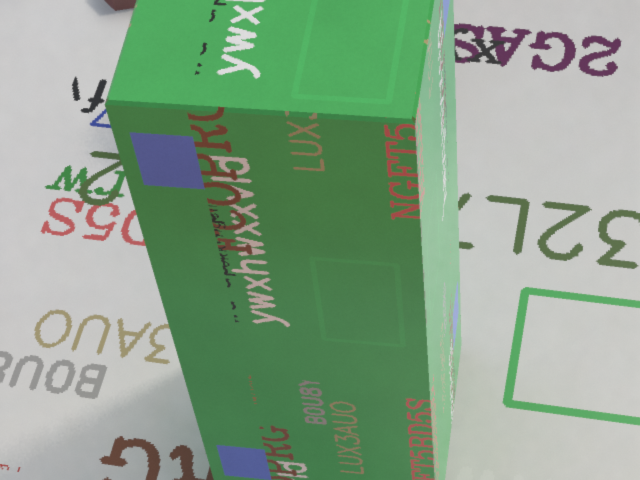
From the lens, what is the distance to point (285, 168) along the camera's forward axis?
0.355 meters

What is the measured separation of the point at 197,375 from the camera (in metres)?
0.435

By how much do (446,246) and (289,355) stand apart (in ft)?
0.185

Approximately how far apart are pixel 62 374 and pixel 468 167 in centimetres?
16.4

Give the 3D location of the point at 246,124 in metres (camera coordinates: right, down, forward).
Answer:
(-0.016, -0.025, 0.344)

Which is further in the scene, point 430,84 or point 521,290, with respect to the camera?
point 521,290

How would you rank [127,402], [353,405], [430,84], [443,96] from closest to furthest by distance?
[430,84]
[443,96]
[353,405]
[127,402]

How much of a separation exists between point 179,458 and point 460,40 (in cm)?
20.5

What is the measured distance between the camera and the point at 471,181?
1.893ft

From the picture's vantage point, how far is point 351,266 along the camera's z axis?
38.1cm

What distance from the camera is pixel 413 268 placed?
378 millimetres

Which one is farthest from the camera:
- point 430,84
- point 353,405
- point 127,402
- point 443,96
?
point 127,402

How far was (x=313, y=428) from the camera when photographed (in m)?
0.449

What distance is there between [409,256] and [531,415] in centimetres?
16.0

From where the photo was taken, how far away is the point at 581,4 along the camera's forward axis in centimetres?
62.4

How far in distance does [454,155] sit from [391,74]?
105mm

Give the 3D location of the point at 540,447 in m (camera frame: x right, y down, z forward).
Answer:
(0.071, 0.066, 0.511)

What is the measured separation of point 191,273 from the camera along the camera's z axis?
39.5 cm

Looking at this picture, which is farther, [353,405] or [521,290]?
[521,290]

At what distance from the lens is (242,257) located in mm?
386

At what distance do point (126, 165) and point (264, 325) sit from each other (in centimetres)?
6.7

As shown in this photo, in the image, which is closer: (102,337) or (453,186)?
(453,186)

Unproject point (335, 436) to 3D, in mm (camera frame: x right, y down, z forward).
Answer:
(4, 56, 451)
